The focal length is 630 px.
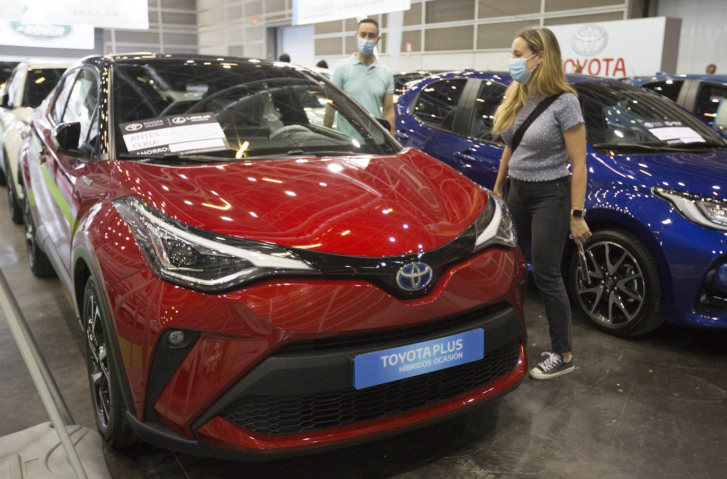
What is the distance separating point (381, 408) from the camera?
5.90ft

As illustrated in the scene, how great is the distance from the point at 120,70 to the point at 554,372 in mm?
2212

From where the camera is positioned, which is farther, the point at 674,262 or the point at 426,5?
the point at 426,5

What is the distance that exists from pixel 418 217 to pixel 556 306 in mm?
1032

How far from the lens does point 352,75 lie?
418 cm

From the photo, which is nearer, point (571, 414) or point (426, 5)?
point (571, 414)

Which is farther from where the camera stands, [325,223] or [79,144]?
[79,144]

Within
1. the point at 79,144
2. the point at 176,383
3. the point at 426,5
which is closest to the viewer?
the point at 176,383

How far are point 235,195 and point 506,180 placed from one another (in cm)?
163

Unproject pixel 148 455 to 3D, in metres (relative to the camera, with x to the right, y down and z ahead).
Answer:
(-0.71, 0.72, 2.11)

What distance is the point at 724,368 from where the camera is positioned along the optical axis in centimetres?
283

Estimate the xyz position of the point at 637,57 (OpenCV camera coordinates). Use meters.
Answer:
(3.70, -2.45, 8.57)

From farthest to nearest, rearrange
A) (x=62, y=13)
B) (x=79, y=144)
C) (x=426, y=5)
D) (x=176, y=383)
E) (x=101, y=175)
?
(x=426, y=5)
(x=62, y=13)
(x=79, y=144)
(x=101, y=175)
(x=176, y=383)

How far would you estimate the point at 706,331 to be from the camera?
128 inches

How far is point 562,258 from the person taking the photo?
3.33 m

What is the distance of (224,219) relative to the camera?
1.75 meters

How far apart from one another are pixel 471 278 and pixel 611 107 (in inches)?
85.5

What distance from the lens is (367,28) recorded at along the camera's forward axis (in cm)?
418

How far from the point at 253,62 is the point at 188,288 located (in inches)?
63.7

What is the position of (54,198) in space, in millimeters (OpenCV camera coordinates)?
(-1356, -181, 2781)

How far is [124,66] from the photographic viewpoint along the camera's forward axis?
2.66 metres

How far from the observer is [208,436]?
1.64 meters

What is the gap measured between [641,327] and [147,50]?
81.2ft
